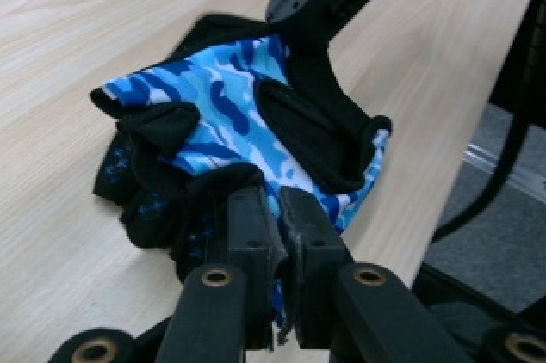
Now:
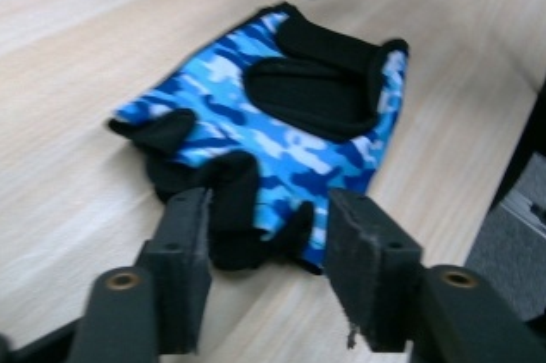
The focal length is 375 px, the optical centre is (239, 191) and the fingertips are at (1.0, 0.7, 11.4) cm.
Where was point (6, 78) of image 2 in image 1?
[6, 147]
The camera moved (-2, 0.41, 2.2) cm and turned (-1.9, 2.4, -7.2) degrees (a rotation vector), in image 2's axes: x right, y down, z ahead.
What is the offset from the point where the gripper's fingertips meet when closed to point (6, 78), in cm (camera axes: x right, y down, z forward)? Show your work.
In image 1: (6, 147)
Lens distortion: small
Corrected for the turn = (6, 147) rotated by (1.9, -2.4, 7.2) degrees = (-9, 102)
Shift in y = 102 - 78 = 24 px
Pixels from centre = 102 - 191 = -89 px
Depth = (focal length * move down - pixels from centre * move ahead) / shift = (375 * 0.41 - (-89) * 2.2) / 24 = (153.75 - (-195.8)) / 24 = 349.55 / 24 = 14.6 cm
Right of the camera: about -9.2 cm
Down from the camera: about -4.5 cm
From the fingertips = (right, down, depth) - fingertips = (-9.2, -4.5, 14.6) - (1.0, 0.7, 11.4) = (-10.2, -5.2, 3.2) cm
If I closed now, would that point be between the fingertips? no
